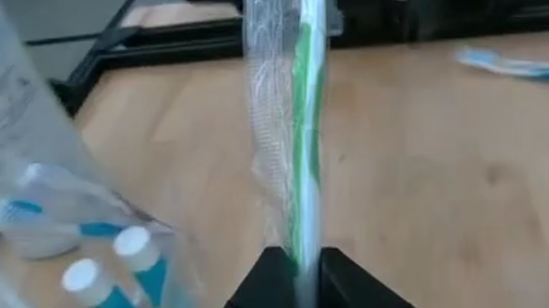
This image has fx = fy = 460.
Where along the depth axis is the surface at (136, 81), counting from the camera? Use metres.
0.601m

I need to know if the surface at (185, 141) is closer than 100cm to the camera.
Yes

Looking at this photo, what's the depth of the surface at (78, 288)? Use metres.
0.261m

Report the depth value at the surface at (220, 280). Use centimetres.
36.0cm

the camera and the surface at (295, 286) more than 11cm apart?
No

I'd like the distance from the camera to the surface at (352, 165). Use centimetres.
42.6cm

